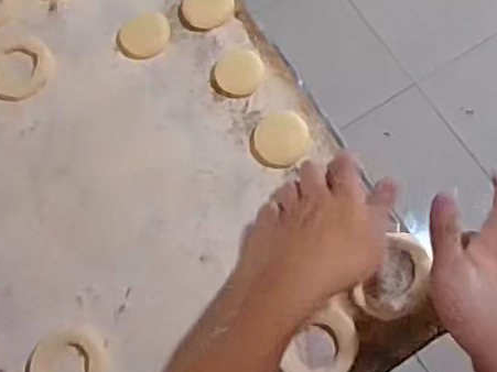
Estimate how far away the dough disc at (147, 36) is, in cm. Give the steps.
Endpoints: (116, 36), (170, 36)
True size ≈ 5.2 cm
Size in the image = 170 − 116 = 54 px
Focal length ≈ 630 px
Distance from the camera = focal length × true size / size in the image = 630 × 5.2 / 54 = 60.7 cm
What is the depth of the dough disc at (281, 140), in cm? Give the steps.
Endpoints: (249, 141), (312, 141)
True size ≈ 5.7 cm
Size in the image = 312 − 249 = 63 px
Distance from the camera = focal length × true size / size in the image = 630 × 5.7 / 63 = 57.0 cm
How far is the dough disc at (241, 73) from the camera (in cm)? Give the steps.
Endpoints: (211, 73), (265, 73)
True size ≈ 5.1 cm
Size in the image = 265 − 211 = 54 px
Distance from the camera = focal length × true size / size in the image = 630 × 5.1 / 54 = 59.5 cm
